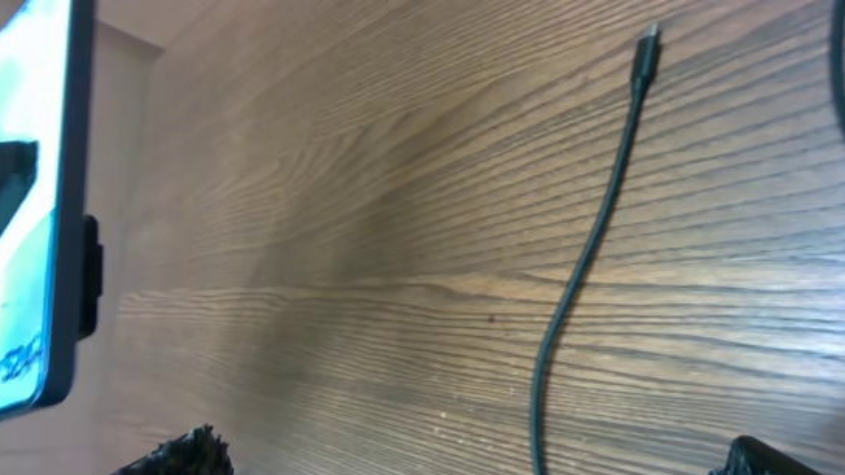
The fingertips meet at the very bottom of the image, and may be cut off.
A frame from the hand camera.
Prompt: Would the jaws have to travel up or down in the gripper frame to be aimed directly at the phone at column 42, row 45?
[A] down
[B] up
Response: B

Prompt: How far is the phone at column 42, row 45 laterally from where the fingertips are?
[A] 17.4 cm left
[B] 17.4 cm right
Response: A

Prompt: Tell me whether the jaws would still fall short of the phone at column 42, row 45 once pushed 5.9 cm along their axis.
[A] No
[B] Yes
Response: B

